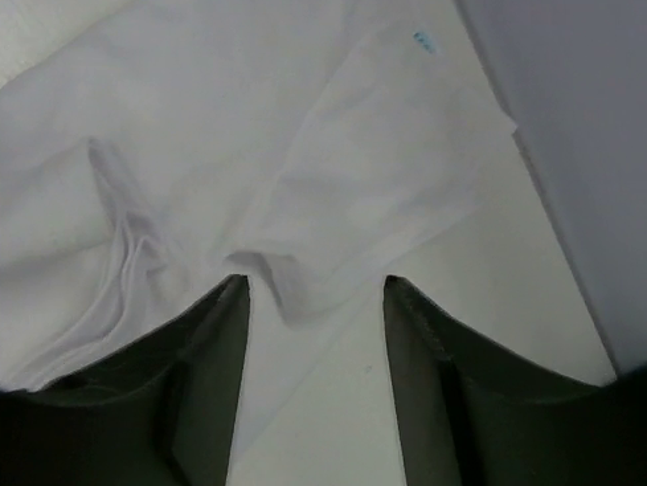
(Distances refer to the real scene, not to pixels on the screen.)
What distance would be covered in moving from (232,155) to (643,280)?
1.202 feet

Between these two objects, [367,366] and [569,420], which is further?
[367,366]

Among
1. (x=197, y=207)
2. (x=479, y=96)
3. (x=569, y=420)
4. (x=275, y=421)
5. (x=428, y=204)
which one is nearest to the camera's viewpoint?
(x=569, y=420)

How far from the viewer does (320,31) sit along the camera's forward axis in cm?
29.0

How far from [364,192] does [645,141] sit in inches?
8.43

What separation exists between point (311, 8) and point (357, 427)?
237mm

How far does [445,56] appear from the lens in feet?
1.168

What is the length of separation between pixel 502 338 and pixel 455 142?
146 mm

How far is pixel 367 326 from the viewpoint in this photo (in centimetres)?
30.5

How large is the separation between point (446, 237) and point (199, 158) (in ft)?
0.594

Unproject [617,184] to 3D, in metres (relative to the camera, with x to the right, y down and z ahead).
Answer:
(0.224, -0.045, 0.397)

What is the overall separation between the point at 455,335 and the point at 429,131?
26.6 centimetres

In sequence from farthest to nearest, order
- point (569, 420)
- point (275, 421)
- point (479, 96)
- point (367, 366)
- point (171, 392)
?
1. point (479, 96)
2. point (367, 366)
3. point (275, 421)
4. point (171, 392)
5. point (569, 420)

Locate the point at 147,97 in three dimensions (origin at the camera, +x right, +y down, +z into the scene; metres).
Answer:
(-0.079, -0.065, 0.228)

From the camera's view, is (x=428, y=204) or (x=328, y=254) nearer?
(x=328, y=254)

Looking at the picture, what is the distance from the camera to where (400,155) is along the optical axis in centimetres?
32.5

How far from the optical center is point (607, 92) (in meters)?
0.358

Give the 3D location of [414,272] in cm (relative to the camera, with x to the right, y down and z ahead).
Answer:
(5.7, 1.8, 33.1)

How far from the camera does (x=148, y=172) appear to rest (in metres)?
0.228

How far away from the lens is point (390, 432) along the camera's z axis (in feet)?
1.033

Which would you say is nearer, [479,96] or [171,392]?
[171,392]

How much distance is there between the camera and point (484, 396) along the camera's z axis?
0.063m

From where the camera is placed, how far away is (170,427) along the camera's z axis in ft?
0.253
